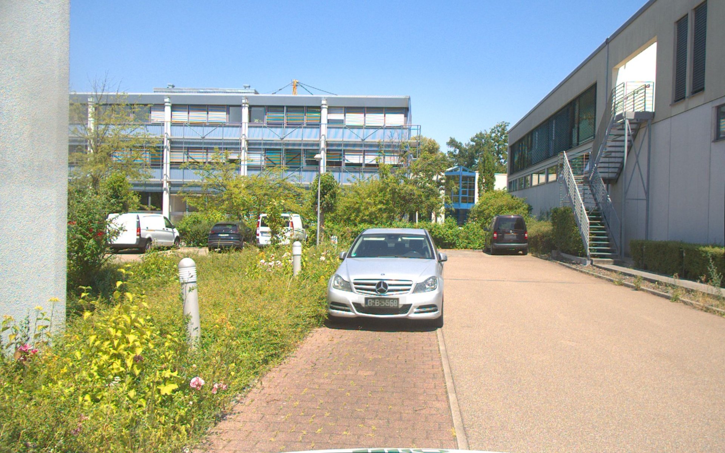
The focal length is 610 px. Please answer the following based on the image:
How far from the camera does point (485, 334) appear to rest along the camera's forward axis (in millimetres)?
8644

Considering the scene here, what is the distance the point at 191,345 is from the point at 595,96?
2899 cm

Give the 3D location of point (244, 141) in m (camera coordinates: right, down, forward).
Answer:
(-9.29, -5.83, 45.73)

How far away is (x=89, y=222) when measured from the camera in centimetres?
1581

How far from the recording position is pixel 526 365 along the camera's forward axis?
690 centimetres

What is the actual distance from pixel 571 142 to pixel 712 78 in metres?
17.0

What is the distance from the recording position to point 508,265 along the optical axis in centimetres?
2310

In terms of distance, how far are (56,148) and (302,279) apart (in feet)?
14.7

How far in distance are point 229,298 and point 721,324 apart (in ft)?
26.1

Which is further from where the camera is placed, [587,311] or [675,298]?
[675,298]

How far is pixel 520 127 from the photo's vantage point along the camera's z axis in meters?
50.9

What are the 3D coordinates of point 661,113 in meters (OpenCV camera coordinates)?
(10.27, -3.66, 21.35)

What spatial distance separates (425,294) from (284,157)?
126ft

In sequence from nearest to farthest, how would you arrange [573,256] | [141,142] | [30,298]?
[30,298] → [573,256] → [141,142]

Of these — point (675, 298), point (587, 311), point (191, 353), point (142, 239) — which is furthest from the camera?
point (142, 239)

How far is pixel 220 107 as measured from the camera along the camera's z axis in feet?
152

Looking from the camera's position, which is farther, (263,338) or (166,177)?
(166,177)

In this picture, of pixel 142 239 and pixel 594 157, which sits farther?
pixel 142 239

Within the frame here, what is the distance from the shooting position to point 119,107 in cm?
4715

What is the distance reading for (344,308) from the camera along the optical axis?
29.1 ft

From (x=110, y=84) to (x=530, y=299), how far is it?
115 ft

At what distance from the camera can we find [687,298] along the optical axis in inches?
500

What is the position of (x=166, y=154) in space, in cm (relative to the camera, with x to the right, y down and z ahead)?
(-1529, -496, 4622)
